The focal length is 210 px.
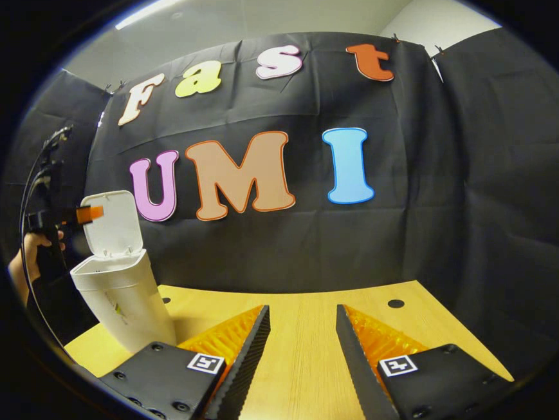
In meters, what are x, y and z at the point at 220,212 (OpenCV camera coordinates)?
(-0.182, 0.004, 0.642)

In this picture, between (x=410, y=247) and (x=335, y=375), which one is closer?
(x=335, y=375)

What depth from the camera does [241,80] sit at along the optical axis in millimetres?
614

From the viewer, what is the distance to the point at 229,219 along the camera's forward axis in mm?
647

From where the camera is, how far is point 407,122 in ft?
1.801

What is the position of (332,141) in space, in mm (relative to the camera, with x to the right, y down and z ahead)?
(152, -234, 584)

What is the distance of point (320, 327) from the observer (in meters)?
0.419

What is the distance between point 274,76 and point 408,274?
89.9cm

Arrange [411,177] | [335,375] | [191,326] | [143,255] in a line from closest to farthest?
1. [335,375]
2. [143,255]
3. [191,326]
4. [411,177]

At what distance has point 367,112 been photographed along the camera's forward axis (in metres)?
0.565

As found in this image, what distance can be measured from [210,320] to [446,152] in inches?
37.40

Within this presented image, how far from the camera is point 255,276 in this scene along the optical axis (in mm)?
665

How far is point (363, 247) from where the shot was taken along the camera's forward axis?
60.7 centimetres

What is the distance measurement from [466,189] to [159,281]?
1.252m

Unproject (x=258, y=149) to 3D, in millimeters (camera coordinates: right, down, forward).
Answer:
(-65, -206, 605)

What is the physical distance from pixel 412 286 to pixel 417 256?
0.116 m

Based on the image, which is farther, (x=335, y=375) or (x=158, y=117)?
(x=158, y=117)

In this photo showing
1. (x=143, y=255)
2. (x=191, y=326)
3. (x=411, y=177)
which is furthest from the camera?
(x=411, y=177)

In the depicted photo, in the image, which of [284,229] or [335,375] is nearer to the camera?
[335,375]

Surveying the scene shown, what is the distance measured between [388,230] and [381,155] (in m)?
0.263

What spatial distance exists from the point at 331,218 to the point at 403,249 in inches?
10.71

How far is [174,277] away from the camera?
713 millimetres

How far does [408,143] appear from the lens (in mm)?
555
